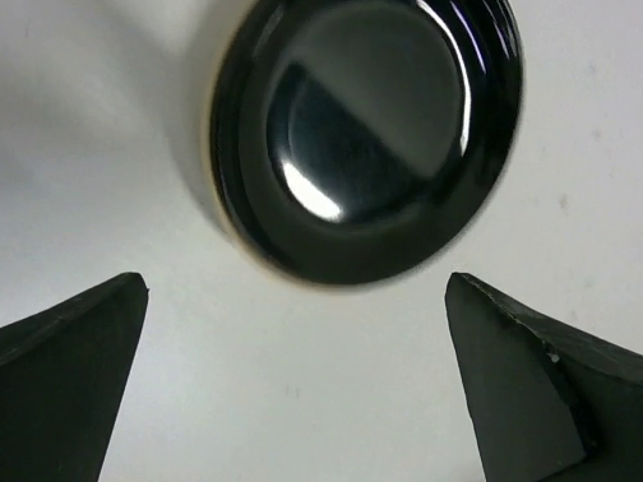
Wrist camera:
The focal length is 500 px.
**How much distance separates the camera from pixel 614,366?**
Close to 7.6 cm.

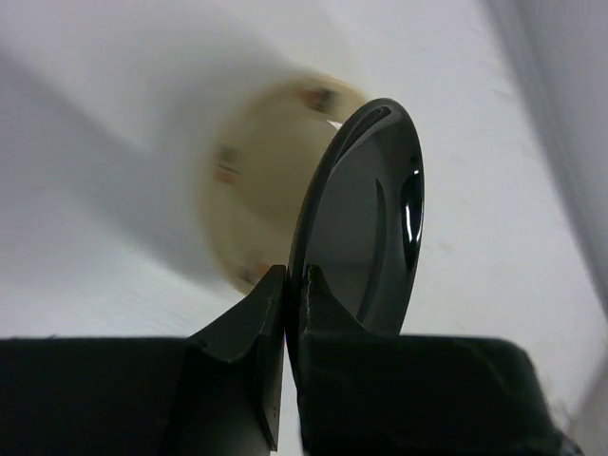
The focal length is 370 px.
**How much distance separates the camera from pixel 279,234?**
Close to 24.1 cm.

